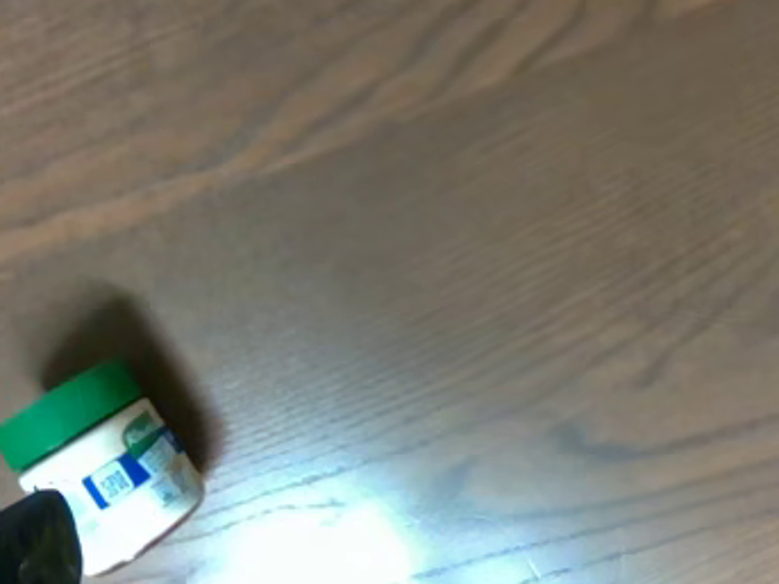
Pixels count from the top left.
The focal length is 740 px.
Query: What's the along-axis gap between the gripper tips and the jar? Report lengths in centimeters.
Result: 19.0cm or so.
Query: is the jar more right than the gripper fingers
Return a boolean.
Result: false
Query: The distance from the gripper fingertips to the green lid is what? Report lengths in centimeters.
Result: My estimate: 29.4cm.
